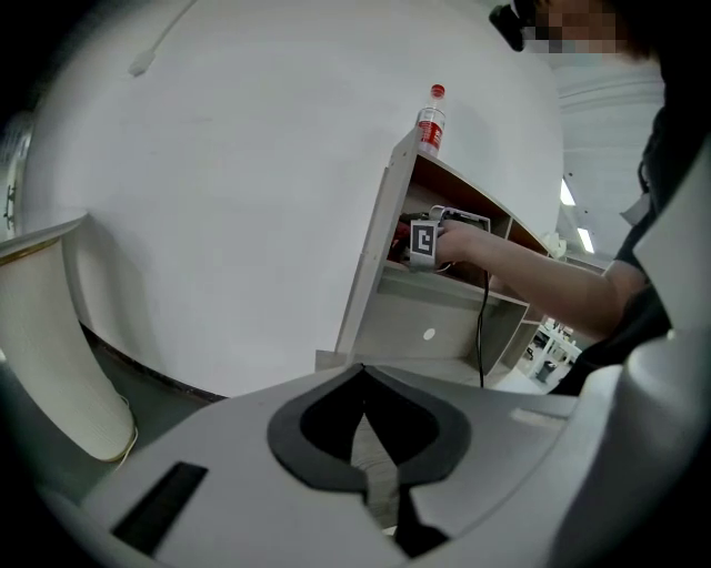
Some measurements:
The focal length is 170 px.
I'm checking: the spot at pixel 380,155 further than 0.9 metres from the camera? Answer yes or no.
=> No.
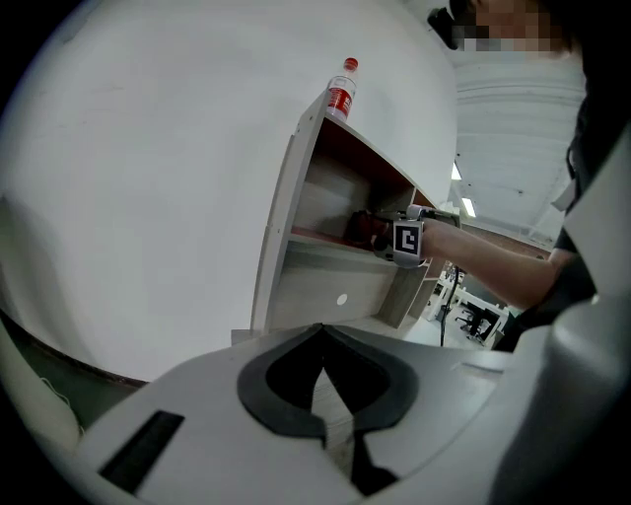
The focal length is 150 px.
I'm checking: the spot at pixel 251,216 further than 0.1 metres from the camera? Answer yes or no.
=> Yes.
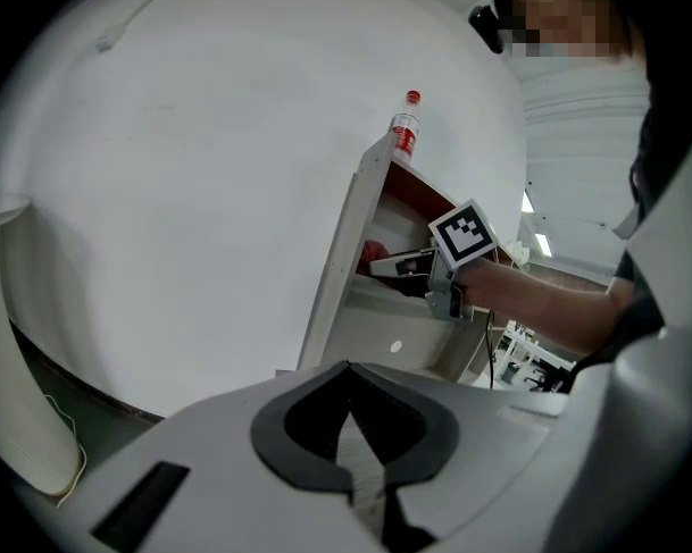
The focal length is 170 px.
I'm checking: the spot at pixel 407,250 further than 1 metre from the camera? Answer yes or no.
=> No.
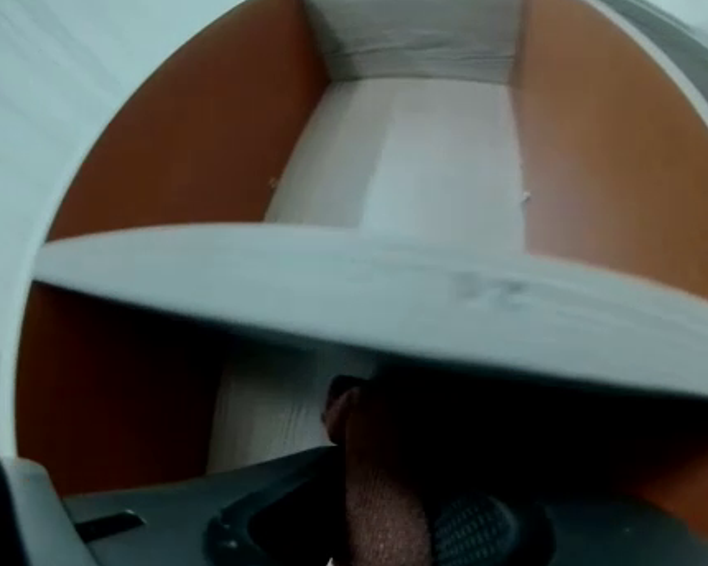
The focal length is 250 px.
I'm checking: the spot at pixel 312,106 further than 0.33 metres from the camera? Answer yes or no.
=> No.
